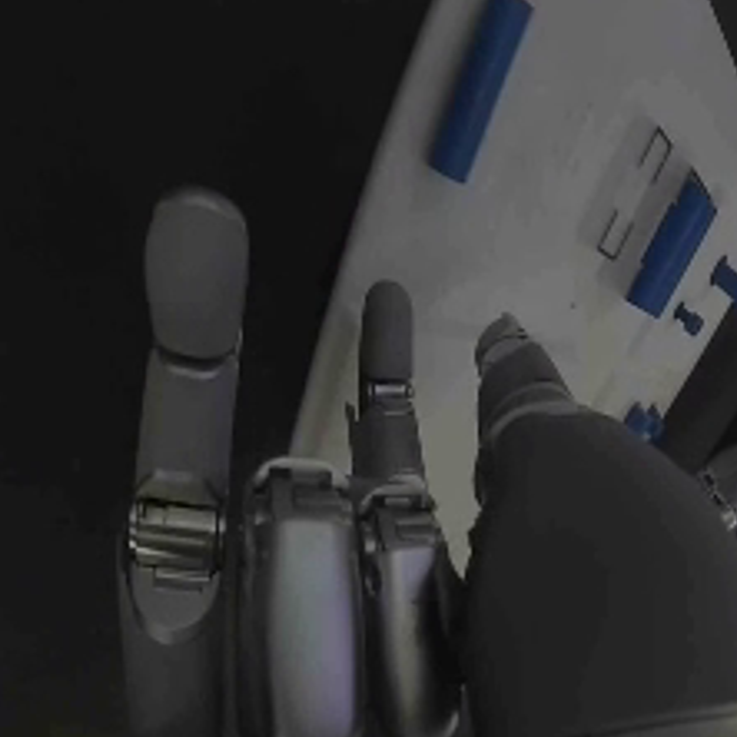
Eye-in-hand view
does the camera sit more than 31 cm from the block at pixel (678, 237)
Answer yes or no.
no

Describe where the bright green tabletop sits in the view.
The tabletop is pale grey or white rather than bright green, and it runs from the top of the view down behind the fingers.

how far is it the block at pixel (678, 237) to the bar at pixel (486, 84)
Roughly 13.8 cm in a straight line.

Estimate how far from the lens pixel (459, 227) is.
About 16.6 cm from the camera.

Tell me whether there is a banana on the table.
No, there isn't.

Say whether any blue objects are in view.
Yes, there are.

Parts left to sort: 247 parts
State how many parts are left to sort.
There are 247 parts left to sort.

